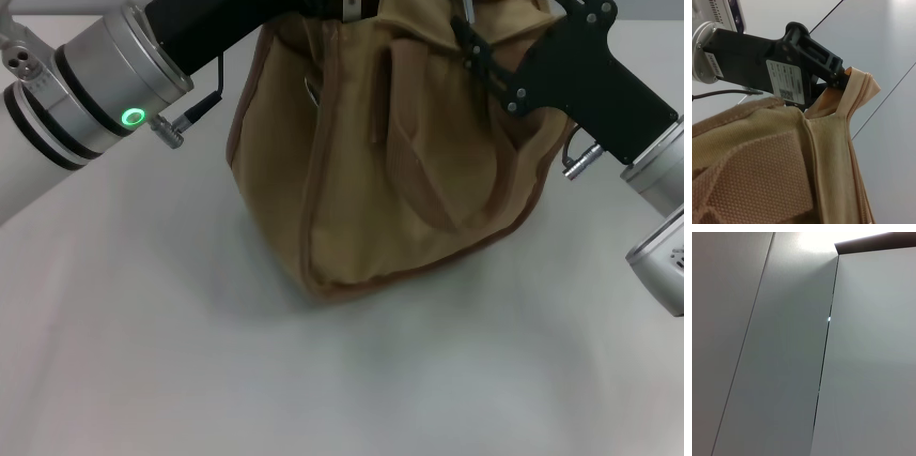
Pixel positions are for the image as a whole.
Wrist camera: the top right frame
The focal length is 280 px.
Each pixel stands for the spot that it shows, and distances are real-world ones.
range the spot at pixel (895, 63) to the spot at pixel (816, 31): 28.9 cm
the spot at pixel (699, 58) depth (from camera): 23.7 cm
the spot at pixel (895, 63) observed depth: 66.4 cm
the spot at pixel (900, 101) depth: 59.6 cm
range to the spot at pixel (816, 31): 85.3 cm
